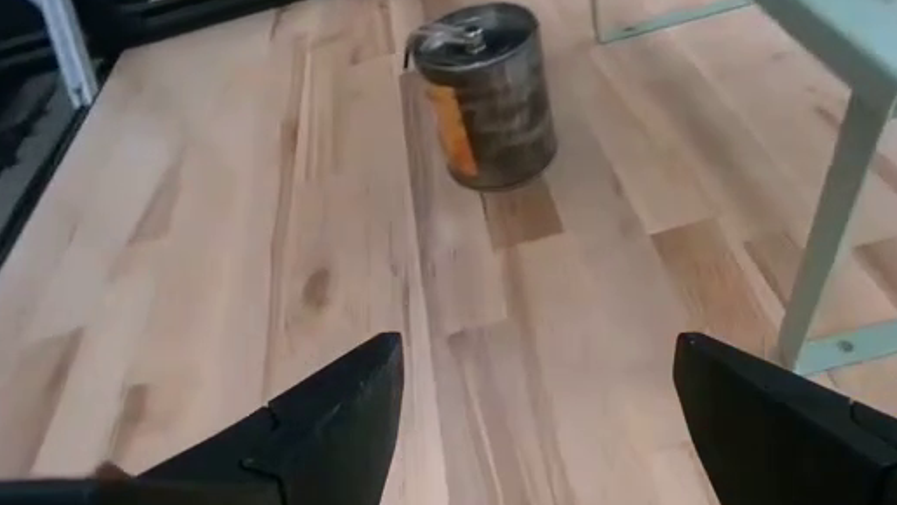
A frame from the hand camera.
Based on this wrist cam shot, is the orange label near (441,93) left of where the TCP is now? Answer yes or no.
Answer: Yes
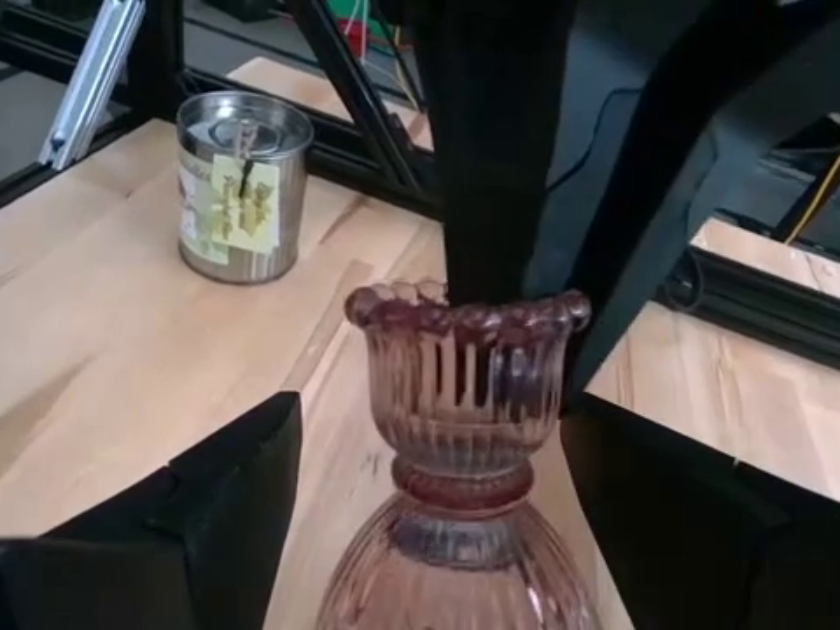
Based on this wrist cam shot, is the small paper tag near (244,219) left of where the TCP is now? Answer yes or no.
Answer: Yes
